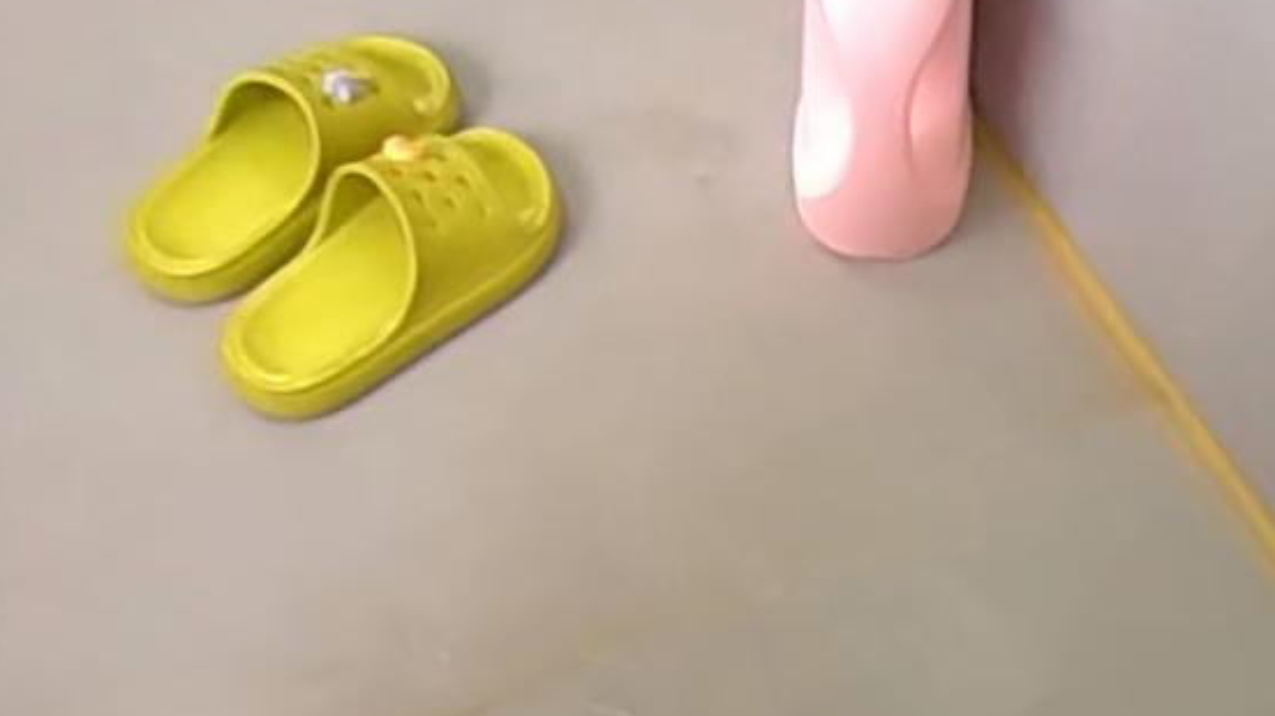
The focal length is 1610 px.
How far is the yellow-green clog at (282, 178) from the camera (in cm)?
78.9
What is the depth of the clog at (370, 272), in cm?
75.1
